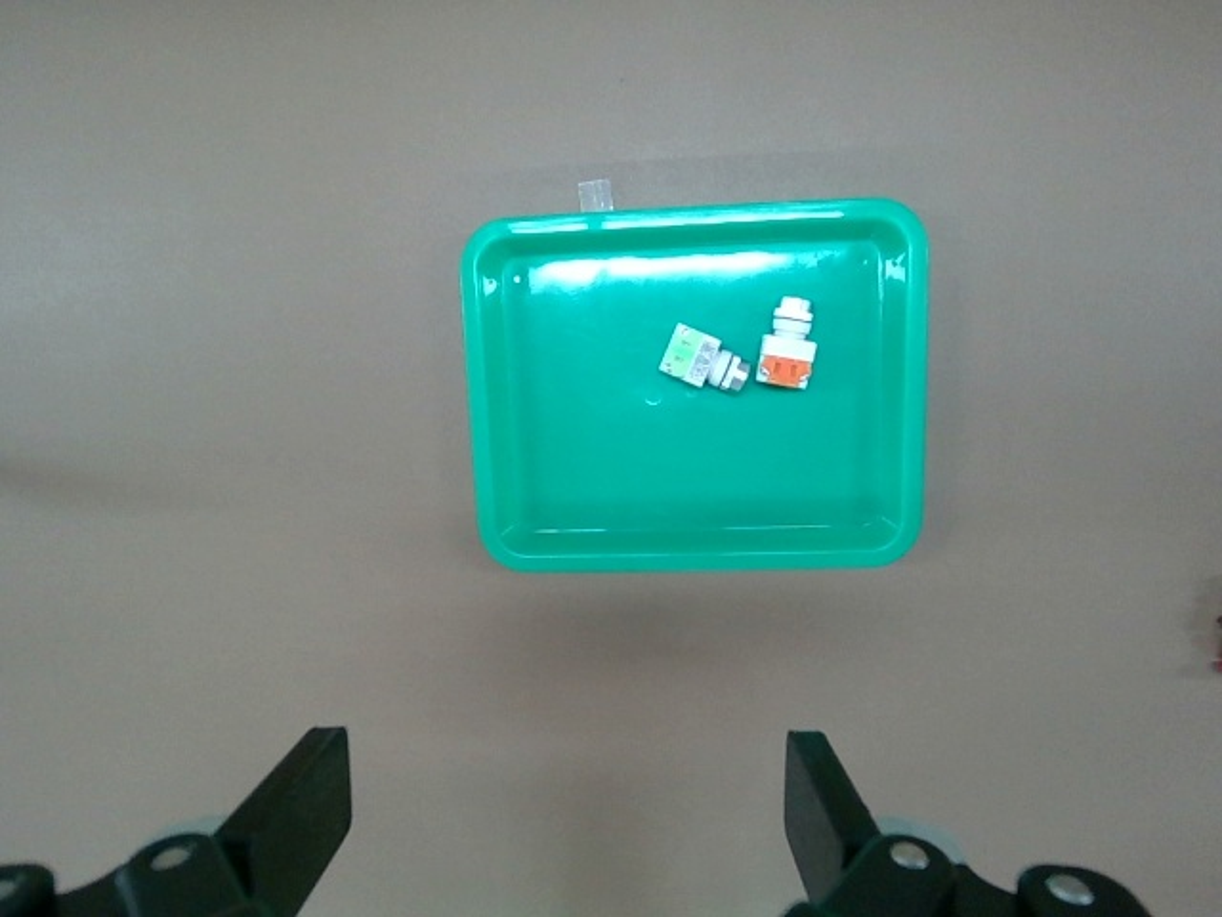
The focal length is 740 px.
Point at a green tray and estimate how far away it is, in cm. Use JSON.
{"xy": [613, 467], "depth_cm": 57.9}
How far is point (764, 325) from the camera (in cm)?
55.0
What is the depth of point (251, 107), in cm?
55.4
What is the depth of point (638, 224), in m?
0.524
